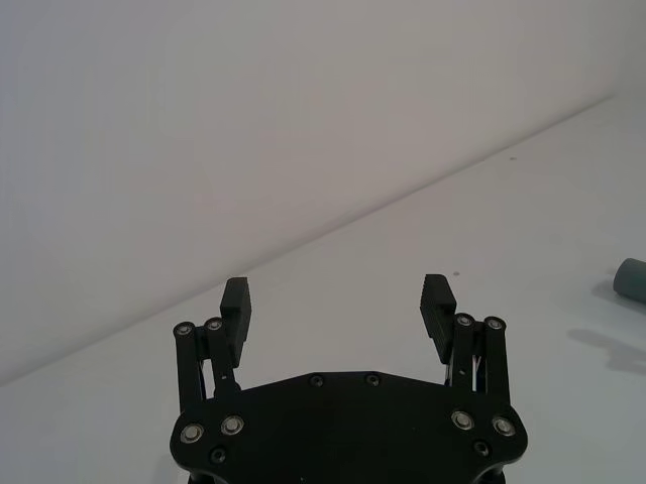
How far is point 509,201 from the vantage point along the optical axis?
0.449 m

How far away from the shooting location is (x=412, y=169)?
0.504 metres

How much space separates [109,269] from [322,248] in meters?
0.210

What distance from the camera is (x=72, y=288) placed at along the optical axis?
14.51 inches

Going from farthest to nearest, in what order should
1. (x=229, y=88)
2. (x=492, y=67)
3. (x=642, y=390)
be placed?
(x=492, y=67) > (x=229, y=88) > (x=642, y=390)

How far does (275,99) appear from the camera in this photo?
14.82 inches

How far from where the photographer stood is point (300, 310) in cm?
34.9

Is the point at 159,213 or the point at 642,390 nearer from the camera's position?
the point at 642,390

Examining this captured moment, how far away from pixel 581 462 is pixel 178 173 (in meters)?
0.364

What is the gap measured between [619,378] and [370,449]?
23.9 cm

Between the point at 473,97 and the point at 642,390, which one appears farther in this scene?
the point at 473,97

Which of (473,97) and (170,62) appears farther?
(473,97)

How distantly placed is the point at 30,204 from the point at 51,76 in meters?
0.104

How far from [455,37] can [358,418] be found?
1.558 ft

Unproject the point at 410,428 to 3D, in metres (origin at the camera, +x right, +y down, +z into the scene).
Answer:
(0.023, 0.048, 0.103)

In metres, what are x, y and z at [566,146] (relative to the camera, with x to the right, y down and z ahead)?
(0.340, -0.135, 0.547)

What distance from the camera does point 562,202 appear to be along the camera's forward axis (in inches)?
16.98

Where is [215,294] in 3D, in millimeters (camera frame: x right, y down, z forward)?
(-115, 55, 429)

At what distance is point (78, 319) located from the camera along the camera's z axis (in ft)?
1.257

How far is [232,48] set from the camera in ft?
1.115

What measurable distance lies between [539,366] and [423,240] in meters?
0.169

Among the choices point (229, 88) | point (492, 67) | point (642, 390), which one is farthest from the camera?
point (492, 67)

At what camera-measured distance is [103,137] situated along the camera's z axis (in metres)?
0.325
